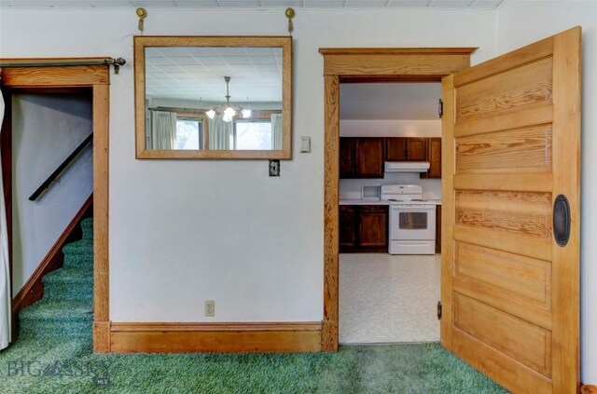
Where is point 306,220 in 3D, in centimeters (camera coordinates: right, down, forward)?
(6, 16, 222)

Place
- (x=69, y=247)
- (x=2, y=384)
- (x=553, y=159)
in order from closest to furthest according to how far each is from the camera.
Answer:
(x=553, y=159) < (x=2, y=384) < (x=69, y=247)

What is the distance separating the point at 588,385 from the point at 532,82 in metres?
1.57

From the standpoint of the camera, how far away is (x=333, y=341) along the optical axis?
222cm

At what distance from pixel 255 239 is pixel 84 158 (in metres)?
2.26

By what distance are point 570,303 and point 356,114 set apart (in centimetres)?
454

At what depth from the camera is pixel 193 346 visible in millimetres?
2217

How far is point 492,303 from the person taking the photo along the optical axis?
192 centimetres

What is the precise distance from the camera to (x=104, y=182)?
87.0 inches

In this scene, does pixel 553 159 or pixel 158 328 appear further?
pixel 158 328

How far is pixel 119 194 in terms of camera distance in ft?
7.29

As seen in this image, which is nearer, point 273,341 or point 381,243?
point 273,341

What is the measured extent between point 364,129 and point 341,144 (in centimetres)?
64

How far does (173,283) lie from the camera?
223 centimetres

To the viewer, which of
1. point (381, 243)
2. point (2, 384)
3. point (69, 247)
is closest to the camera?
point (2, 384)

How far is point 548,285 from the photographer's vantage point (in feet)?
5.42

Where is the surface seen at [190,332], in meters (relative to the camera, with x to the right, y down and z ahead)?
(-0.76, 0.95, 2.22)

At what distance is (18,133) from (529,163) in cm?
362

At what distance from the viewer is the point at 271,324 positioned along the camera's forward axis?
2225 millimetres

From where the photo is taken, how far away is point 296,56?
2.18 meters

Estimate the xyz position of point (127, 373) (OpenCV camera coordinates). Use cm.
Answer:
(-108, 112, 199)

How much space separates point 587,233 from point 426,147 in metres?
4.58
